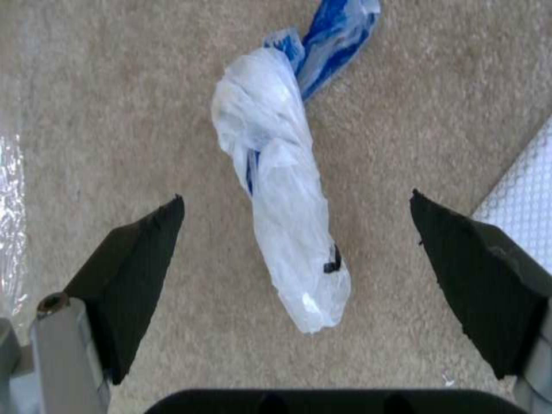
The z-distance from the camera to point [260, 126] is 16.9 centimeters.
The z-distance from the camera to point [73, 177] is 26.6 centimeters.
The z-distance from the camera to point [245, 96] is 17.5 centimeters.
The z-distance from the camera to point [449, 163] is 19.0 centimeters.
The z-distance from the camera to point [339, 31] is 18.2 centimeters.
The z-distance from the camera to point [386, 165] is 20.0 centimeters.
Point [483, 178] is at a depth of 18.6 centimeters.
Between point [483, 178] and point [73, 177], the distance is 34.2 centimeters.
